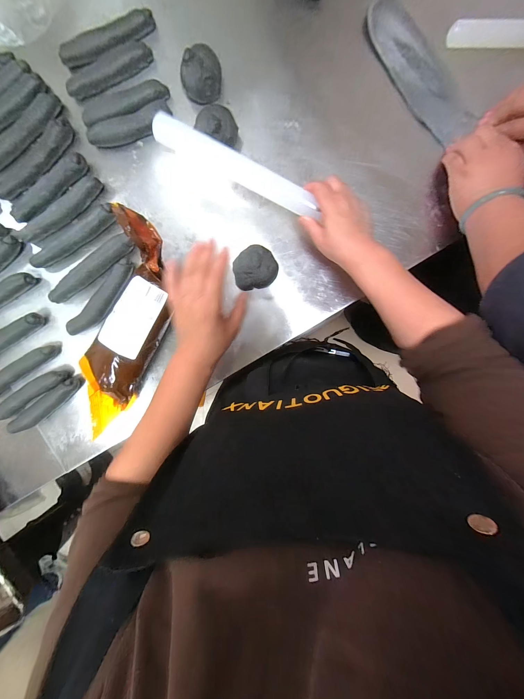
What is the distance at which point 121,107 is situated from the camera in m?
0.39

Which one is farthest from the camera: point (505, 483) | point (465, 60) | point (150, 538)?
point (465, 60)

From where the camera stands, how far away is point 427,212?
1.299 ft

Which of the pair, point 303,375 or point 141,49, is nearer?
point 303,375

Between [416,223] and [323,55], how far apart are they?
0.30 meters

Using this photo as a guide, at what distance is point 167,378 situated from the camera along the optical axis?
1.076 feet

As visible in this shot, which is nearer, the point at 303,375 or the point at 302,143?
the point at 303,375

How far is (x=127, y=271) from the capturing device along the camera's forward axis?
0.42 metres

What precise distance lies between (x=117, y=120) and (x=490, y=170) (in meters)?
0.54

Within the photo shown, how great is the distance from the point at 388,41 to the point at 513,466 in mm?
599

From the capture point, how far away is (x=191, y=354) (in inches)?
12.52

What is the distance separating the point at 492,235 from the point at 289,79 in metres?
0.39

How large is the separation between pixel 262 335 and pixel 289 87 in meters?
0.40

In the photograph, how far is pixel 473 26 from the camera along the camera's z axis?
13.95 inches

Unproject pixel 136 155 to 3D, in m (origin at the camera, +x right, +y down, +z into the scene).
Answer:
(-0.209, -0.322, 0.420)

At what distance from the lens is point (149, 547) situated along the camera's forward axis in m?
0.17

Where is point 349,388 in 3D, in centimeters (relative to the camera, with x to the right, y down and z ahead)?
(8.5, 3.8, 24.7)

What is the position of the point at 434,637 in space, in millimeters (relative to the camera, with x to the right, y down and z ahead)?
(79, 132, 116)

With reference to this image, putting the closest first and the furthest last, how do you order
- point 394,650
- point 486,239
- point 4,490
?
point 394,650 < point 486,239 < point 4,490

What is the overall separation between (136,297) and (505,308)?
1.504 ft

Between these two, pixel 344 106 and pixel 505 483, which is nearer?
pixel 505 483

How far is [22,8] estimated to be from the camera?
0.36 meters

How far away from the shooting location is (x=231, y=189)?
403 mm
